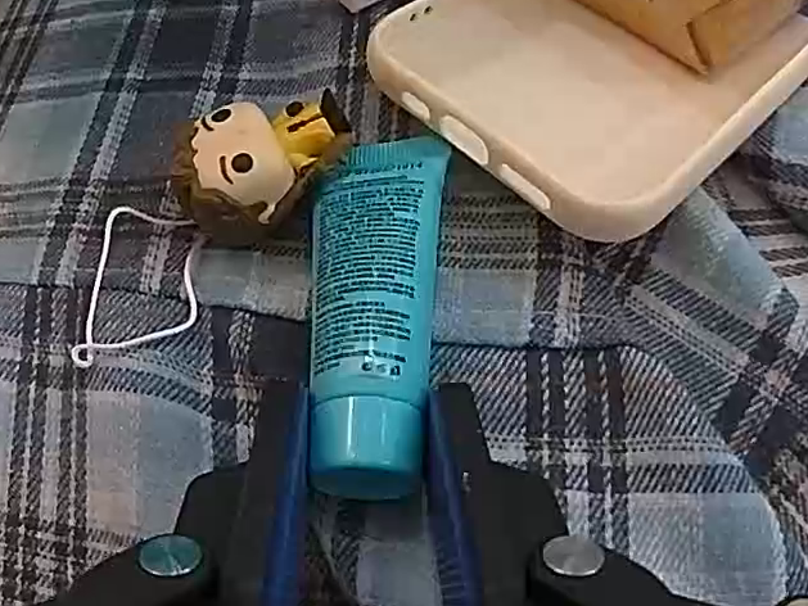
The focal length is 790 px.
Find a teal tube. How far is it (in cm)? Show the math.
Position in the image: (383, 199)
Edges: (312, 310), (431, 321)
Size in pixels = sqrt((431 - 312)^2 + (321 - 310)^2) = 120 px
Physical size ≈ 1.9 cm
Depth = focal length * physical size / size in pixels = 790 * 1.9 / 120 = 12.5 cm
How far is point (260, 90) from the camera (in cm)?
18.2
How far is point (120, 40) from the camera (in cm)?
19.9
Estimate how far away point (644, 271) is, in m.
0.142
